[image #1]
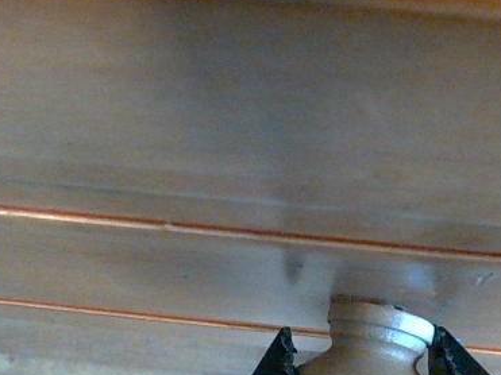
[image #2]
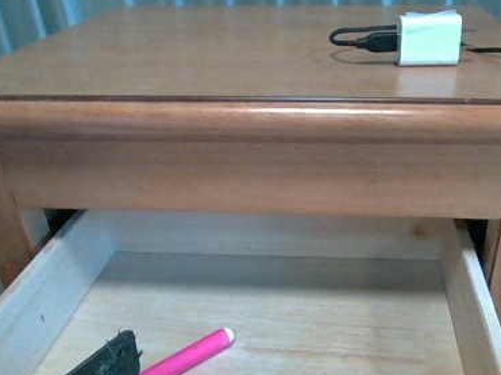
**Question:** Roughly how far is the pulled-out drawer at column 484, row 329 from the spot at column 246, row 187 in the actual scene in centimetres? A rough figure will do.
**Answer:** 19 cm

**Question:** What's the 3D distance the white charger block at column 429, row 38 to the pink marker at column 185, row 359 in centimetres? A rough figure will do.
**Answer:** 31 cm

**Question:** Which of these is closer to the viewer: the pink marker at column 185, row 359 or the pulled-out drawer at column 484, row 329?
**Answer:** the pulled-out drawer

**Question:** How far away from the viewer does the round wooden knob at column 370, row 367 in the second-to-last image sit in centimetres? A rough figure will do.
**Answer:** 8 cm

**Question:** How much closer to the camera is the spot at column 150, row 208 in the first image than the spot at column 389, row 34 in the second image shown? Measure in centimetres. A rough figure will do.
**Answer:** 35 cm

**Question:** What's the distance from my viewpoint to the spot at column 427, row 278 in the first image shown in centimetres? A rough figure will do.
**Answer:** 8 cm

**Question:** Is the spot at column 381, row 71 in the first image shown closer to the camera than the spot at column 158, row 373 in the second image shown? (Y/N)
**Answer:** Y

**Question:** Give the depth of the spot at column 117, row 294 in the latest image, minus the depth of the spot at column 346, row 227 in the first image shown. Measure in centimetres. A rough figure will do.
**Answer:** 43 cm

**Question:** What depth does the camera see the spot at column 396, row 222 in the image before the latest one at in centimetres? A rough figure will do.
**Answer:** 6 cm

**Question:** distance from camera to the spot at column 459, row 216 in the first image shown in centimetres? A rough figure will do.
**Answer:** 6 cm

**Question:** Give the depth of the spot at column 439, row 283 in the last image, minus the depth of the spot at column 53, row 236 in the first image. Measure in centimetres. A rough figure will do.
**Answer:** 39 cm

